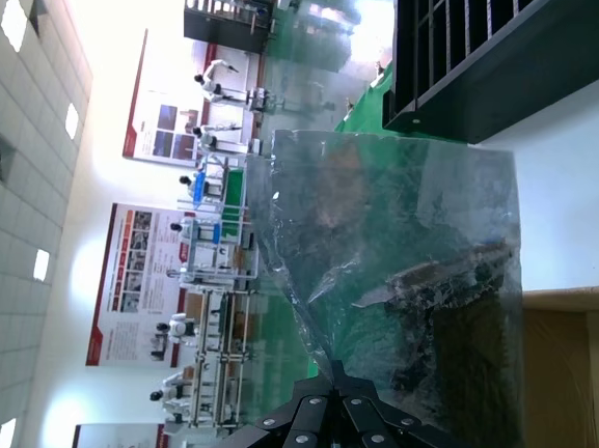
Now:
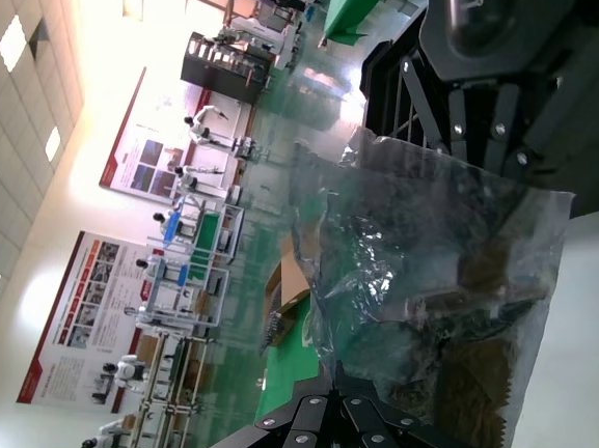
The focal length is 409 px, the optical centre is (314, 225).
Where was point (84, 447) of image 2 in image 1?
[152, 398]
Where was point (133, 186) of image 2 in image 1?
[155, 153]
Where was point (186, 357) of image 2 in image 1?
[231, 310]
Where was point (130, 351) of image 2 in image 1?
[178, 309]
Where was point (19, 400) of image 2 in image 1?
[87, 364]
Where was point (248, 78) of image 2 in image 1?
[252, 25]
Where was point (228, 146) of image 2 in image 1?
[242, 100]
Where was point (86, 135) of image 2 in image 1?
[102, 108]
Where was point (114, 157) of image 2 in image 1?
[132, 126]
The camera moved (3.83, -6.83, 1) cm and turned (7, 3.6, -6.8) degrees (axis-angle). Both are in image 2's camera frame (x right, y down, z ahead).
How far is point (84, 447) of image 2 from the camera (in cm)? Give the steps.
In image 1: (152, 398)
Lens distortion: small
Corrected for the turn = (152, 398) rotated by (-7, -3.6, 6.8) degrees = (86, 442)
Parallax in y = 442 - 447 = -5 px, too small to triangulate
Depth by eye: about 559.0 cm
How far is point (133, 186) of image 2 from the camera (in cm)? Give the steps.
In image 1: (155, 153)
Lens distortion: small
Corrected for the turn = (155, 153) rotated by (-7, -3.6, 6.8) degrees = (135, 182)
Parallax in y = 182 - 186 = -4 px, too small to triangulate
Depth by eye: about 730.0 cm
